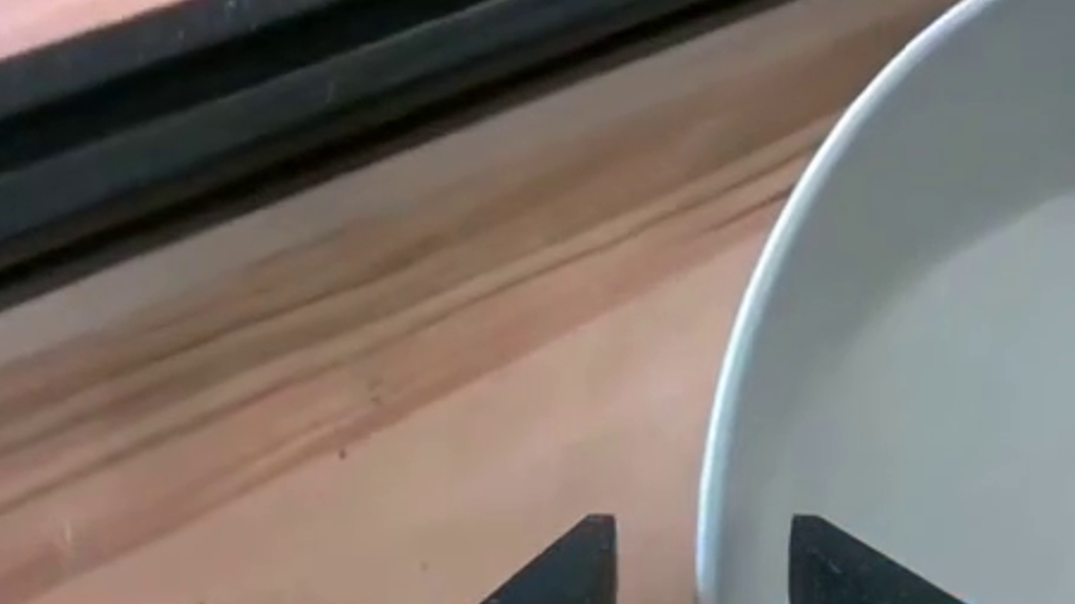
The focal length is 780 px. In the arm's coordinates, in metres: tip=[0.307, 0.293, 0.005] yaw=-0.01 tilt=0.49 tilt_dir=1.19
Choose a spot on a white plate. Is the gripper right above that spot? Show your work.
White plate: pixel (1064, 366)
Where the gripper would land: (710, 551)
Error right in the picture ≈ 0.064 m
Error up in the picture ≈ 0.030 m
Picture right, in the arm's axes = (cos(yaw), sin(yaw)) = (cos(-0.01), sin(-0.01)) = (1.000, -0.010)
Picture up, in the arm's axes = (-sin(yaw), cos(yaw)) = (0.010, 1.000)
Move = error right × picture right + error up × picture up = 0.064 × (1.000, -0.010) + 0.030 × (0.010, 1.000) = (0.064, 0.029) m
Goal = tip + move = (0.307, 0.293) + (0.064, 0.029) = (0.371, 0.322) m
Length of the move = √(0.064² + 0.029²) = 0.070 m
Lined up (within 0.02 m)? 0.070 ≥ 0.02, so no
